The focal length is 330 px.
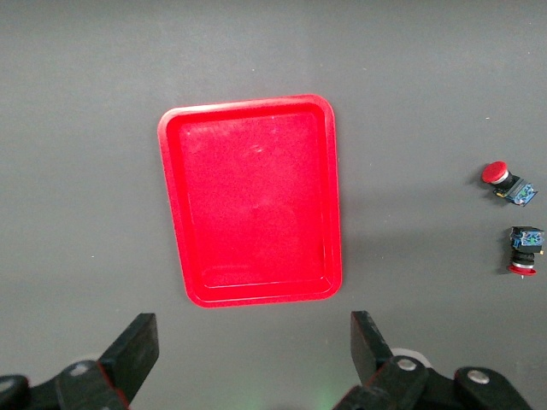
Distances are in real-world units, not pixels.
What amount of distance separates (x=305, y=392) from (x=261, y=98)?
1.808 feet

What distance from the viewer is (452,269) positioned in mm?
577

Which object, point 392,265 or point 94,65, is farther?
point 392,265

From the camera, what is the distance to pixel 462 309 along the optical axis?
59.6cm

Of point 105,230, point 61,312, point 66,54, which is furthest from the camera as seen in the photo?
point 61,312

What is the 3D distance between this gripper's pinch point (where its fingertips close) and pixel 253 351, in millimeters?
502

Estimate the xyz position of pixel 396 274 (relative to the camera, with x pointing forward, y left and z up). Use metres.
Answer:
(0.579, -0.211, -0.116)

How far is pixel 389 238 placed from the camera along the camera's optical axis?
56.3cm

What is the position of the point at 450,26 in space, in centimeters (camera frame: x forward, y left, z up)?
(47.9, -25.5, 26.7)

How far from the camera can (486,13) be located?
1.556 feet

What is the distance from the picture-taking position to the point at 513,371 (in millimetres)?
626

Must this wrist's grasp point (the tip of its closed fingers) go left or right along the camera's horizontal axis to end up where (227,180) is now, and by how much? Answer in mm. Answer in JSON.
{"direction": "left", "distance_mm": 68}

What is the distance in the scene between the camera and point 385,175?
1.755ft

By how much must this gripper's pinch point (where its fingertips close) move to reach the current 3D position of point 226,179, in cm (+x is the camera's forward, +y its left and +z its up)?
(37.1, 7.0, 10.9)

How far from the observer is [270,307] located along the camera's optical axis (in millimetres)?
597

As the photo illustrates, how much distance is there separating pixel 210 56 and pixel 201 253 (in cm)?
31.4

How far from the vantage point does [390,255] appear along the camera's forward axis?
57.1 centimetres

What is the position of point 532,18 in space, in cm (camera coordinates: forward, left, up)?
(47.6, -37.0, 27.4)

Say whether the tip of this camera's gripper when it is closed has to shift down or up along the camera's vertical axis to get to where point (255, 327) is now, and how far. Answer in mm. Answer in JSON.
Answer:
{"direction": "down", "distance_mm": 156}

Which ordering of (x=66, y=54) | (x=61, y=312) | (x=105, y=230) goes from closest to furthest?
(x=66, y=54) < (x=105, y=230) < (x=61, y=312)

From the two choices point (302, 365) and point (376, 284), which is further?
point (302, 365)

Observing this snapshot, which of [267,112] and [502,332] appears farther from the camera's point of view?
[502,332]

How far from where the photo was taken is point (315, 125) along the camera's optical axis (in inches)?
20.11

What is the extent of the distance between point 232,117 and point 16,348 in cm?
59.4

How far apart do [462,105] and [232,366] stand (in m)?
0.604

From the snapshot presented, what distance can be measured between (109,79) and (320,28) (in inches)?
12.78

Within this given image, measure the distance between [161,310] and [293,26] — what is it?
0.522 m
